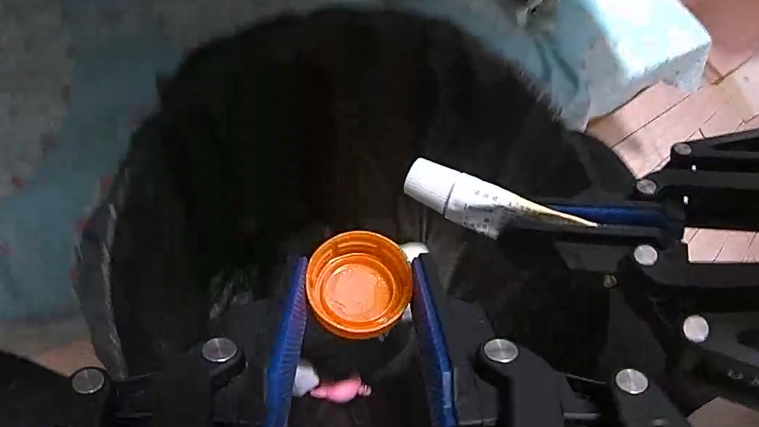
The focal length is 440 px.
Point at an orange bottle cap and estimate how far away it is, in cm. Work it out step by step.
Position in the image: (360, 293)
Edge pixels: (359, 230), (359, 340)
Span in the image = 340 - 230 = 110 px
True span ~ 3.2 cm
Depth = focal length * true span / span in the image = 440 * 3.2 / 110 = 12.8 cm
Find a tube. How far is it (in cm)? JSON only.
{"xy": [461, 198], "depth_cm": 14.8}
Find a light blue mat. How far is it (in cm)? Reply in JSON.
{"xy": [11, 99], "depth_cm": 26.5}
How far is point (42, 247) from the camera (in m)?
0.246
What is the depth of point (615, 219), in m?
0.116
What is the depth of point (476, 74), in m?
0.224
